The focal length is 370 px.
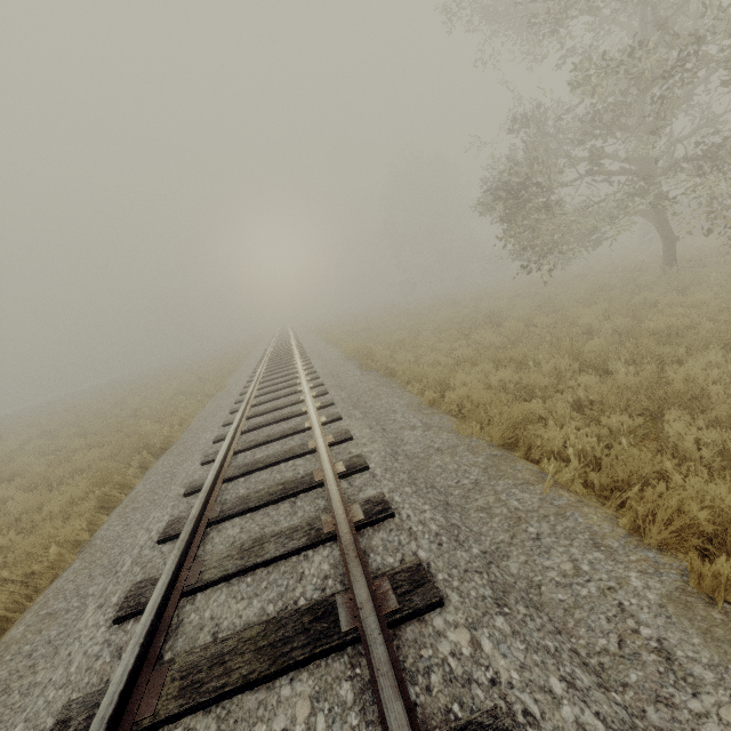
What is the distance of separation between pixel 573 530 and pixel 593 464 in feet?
5.68

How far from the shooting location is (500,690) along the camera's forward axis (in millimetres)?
1837

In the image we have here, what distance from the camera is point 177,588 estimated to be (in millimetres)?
3123

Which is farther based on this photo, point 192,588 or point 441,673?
point 192,588

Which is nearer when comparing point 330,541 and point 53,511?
point 330,541

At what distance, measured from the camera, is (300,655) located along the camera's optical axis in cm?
225

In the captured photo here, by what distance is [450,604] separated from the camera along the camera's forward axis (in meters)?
2.38

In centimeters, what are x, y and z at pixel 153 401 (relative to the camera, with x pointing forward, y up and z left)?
(1648, -162, 956)

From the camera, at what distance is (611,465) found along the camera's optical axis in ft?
13.6

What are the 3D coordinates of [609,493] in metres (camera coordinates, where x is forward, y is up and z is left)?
(3.62, -1.27, -2.42)

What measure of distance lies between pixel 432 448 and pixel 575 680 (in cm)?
309

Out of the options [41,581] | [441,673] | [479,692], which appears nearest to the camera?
[479,692]

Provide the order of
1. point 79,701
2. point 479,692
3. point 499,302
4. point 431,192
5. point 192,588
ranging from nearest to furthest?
point 479,692 < point 79,701 < point 192,588 < point 499,302 < point 431,192

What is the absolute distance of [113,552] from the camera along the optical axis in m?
4.47

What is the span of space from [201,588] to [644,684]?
3105 millimetres

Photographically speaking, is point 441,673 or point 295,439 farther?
point 295,439

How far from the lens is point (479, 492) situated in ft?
12.1

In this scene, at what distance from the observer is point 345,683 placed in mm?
2072

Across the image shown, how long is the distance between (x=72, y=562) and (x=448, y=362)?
8428mm

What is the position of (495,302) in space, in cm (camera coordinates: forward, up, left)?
(1888, 327, -669)

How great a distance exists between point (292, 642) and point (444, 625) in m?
0.98
